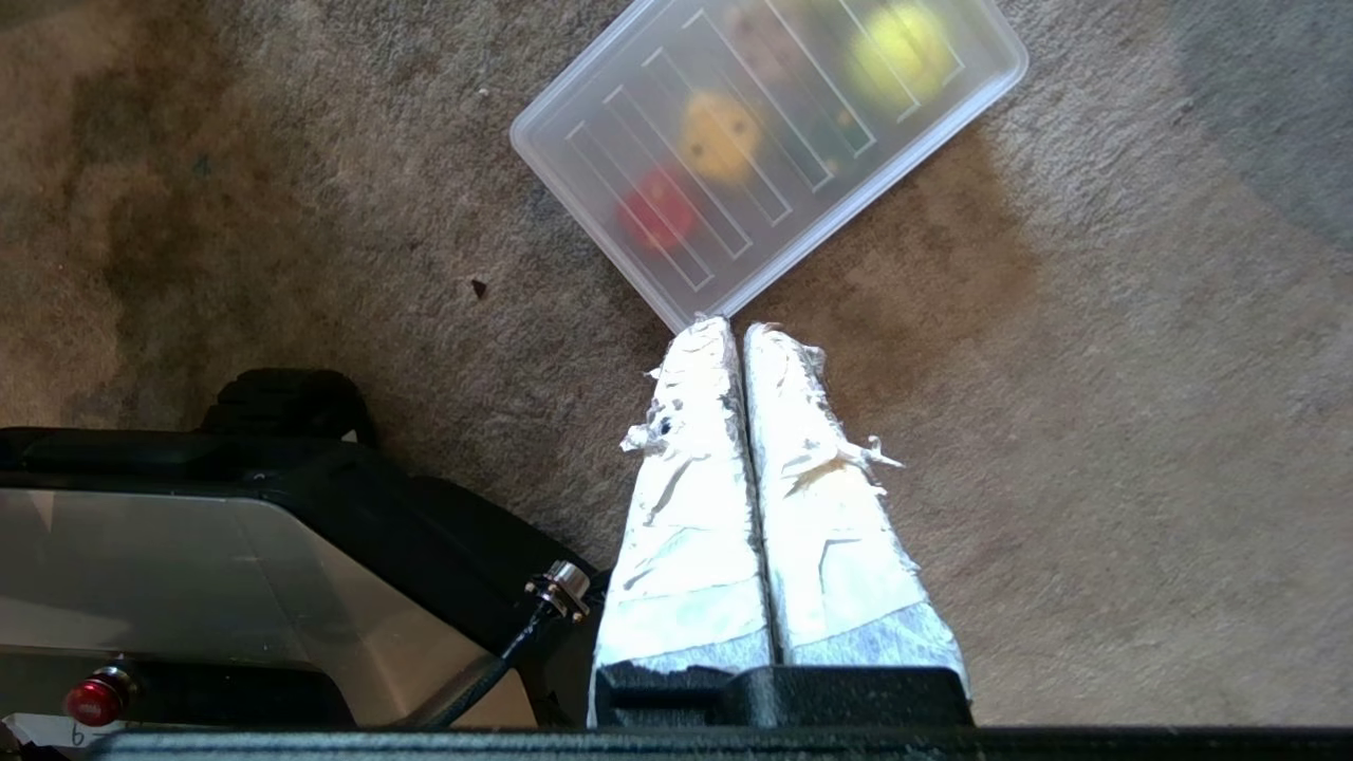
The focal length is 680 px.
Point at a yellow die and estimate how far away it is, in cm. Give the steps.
Location: (719, 136)
Edges: (708, 177), (730, 97)
Span in the image = sqrt((730 - 708)^2 + (177 - 97)^2) = 83 px
Actual span: about 5.3 cm
Distance = focal length * actual span / span in the image = 680 * 5.3 / 83 = 43.4 cm
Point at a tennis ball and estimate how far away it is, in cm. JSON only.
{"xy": [897, 48], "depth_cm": 42.1}
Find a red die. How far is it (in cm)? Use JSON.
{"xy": [656, 209], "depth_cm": 45.6}
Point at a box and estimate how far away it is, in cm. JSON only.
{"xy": [841, 211], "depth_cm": 43.1}
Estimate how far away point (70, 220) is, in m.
0.552
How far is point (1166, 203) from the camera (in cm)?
48.7
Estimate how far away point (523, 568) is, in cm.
40.9
